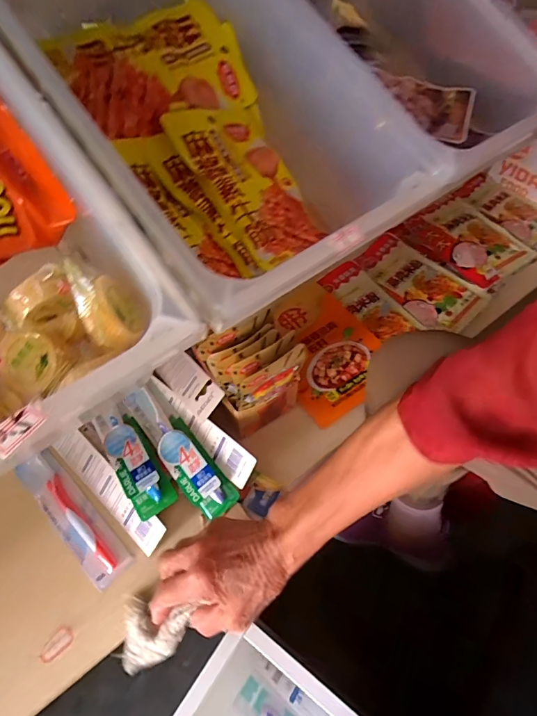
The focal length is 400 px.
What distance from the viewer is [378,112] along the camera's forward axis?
0.288 meters

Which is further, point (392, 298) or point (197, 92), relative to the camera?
point (392, 298)

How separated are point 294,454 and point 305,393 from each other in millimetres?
83

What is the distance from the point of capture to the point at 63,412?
0.198m

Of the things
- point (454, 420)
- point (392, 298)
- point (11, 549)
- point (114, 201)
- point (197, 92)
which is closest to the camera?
point (114, 201)

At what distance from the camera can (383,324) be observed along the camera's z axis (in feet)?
1.868

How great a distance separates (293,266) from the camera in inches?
9.60

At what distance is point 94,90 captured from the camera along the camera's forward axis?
30.6 cm

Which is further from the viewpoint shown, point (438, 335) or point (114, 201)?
point (438, 335)

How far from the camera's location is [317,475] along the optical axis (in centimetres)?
33.3

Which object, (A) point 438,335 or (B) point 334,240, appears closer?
(B) point 334,240

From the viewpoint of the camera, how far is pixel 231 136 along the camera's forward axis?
355 mm

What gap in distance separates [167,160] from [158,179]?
0.020 metres

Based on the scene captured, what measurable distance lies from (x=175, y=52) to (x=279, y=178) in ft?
0.448

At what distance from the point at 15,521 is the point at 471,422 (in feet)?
1.476

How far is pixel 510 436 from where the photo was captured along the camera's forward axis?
252mm

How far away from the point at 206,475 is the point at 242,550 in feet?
0.321

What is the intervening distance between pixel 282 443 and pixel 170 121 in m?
0.345

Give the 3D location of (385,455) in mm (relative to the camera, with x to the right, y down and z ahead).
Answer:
(88, 73, 297)

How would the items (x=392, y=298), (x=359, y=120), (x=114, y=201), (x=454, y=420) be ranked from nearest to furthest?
(x=114, y=201)
(x=454, y=420)
(x=359, y=120)
(x=392, y=298)

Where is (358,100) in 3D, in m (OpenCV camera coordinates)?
(0.066, -0.190, 0.292)

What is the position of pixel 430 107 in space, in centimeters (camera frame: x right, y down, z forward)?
(16.0, -24.7, 39.0)

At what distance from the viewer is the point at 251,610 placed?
0.314 m
